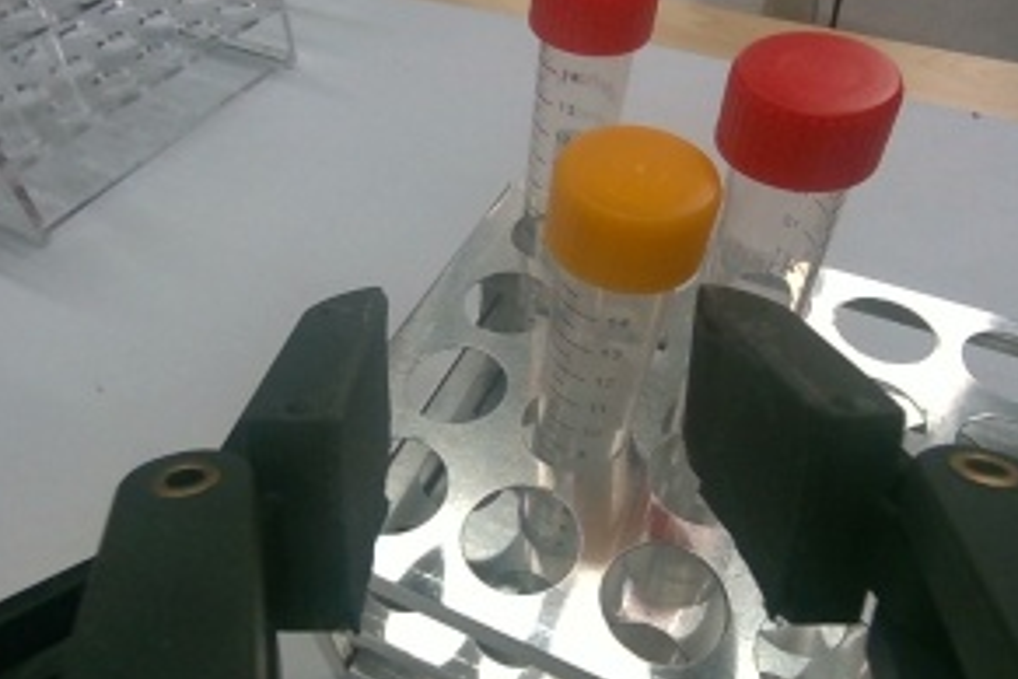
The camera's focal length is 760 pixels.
<question>Do you know how wide the red cap located at column 813, row 96 is?</question>
<answer>2.0 cm</answer>
